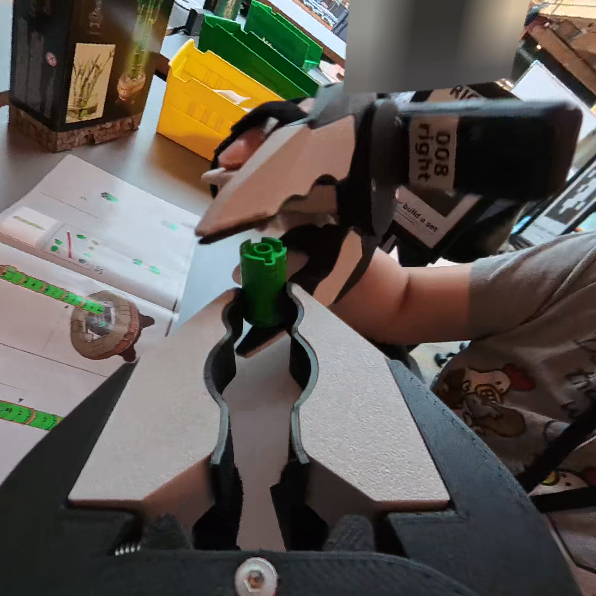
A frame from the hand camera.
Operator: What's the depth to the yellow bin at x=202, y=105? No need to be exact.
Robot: ~58 cm
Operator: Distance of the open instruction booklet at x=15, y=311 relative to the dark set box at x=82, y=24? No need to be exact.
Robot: ~30 cm
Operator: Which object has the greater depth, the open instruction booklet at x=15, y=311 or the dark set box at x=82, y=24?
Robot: The dark set box
